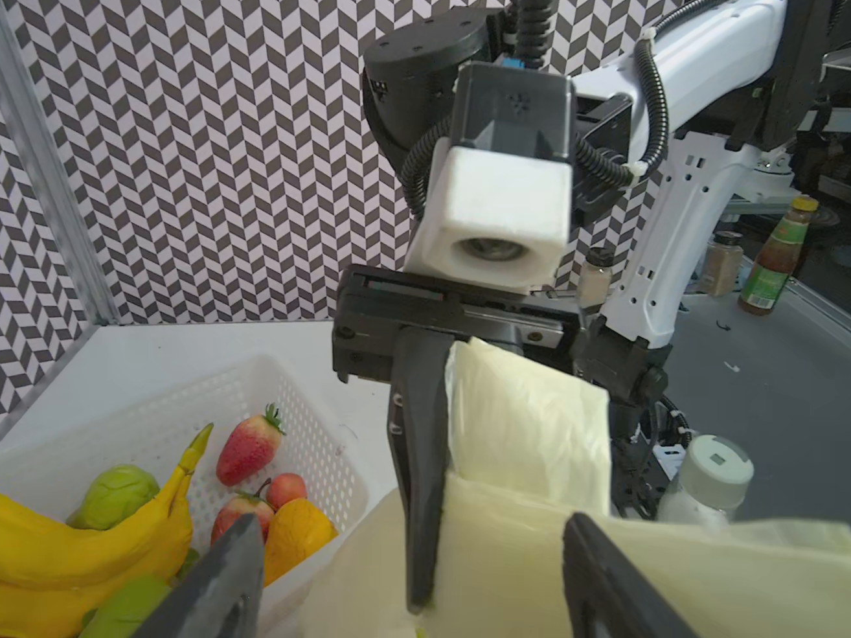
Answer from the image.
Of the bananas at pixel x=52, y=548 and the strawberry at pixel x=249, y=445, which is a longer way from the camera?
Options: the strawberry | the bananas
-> the strawberry
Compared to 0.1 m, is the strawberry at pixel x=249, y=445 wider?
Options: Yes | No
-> No
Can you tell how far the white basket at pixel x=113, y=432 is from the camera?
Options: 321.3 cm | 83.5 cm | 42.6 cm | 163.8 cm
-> 42.6 cm
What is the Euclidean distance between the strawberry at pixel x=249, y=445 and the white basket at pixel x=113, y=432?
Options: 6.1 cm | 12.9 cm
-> 12.9 cm
